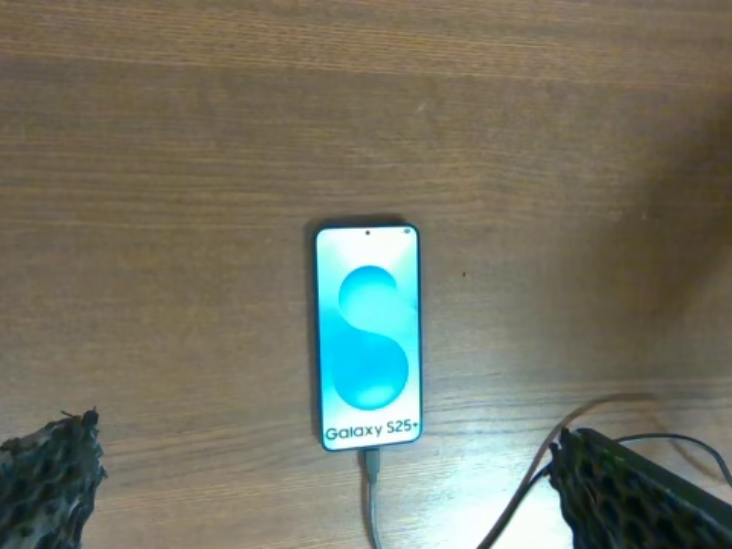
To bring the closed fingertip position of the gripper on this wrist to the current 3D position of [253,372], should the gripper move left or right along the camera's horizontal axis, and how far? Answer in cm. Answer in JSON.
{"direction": "left", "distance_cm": 7.1}

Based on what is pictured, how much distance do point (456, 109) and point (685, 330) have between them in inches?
10.87

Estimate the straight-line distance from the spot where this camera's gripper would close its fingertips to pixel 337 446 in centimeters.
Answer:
26.9

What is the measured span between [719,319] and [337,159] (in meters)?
0.362

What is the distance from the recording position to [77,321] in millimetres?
302

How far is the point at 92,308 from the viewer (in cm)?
30.5

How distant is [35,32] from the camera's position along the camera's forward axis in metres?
0.285

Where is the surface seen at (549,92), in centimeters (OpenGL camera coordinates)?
(13.9, 13.8, -38.4)

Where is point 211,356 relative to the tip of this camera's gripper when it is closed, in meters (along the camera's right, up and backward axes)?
(-0.098, -0.021, -0.233)

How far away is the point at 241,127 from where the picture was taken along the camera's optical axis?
0.322 metres

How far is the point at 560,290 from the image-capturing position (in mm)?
399

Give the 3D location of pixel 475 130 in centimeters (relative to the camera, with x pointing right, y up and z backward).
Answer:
(7.9, 10.6, -36.9)

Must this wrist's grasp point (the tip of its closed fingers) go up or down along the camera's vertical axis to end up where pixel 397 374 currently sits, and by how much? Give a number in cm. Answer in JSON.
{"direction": "down", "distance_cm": 3.7}

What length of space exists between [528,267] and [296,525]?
10.15 inches

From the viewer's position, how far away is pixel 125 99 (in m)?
0.302

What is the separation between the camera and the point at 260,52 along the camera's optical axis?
32.2cm

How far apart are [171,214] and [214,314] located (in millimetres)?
71

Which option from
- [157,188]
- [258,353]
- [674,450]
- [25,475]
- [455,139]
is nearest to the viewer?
[25,475]

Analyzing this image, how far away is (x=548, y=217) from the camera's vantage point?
39.1 cm

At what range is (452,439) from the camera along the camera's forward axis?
0.382 meters

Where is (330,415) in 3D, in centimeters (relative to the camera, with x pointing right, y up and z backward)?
(-2.6, -9.9, -34.6)

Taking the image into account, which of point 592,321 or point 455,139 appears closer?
point 455,139

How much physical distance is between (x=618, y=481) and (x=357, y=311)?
0.266 metres

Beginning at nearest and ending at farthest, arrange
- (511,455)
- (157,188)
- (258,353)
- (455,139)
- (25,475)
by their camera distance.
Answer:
(25,475), (157,188), (258,353), (455,139), (511,455)

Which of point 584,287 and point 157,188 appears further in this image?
point 584,287

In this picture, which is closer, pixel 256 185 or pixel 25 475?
pixel 25 475

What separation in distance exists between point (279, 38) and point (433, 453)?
1.038 feet
